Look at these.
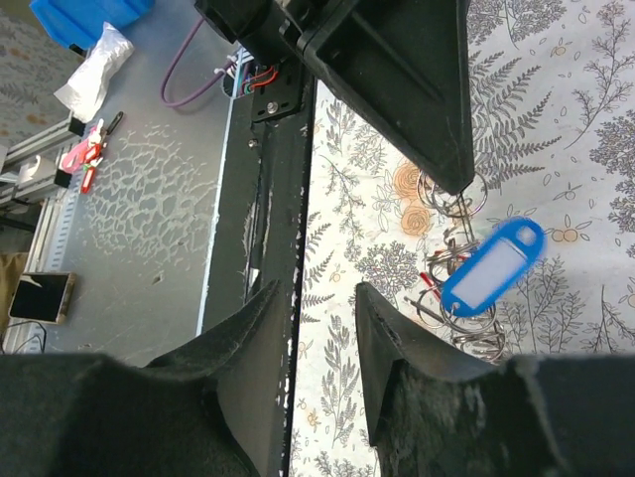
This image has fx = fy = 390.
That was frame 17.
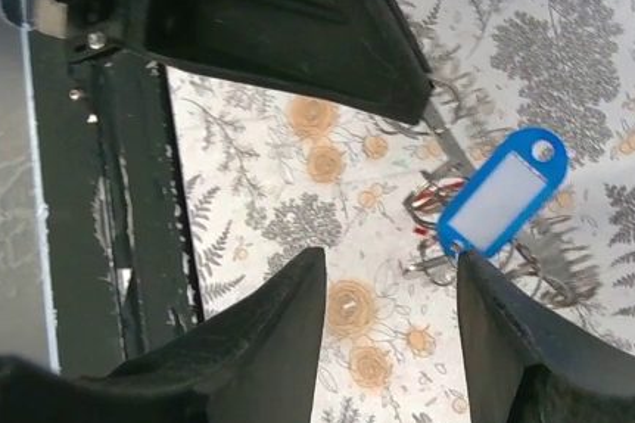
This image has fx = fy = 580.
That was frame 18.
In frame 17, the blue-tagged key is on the right.
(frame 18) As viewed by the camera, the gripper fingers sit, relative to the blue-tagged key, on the left.
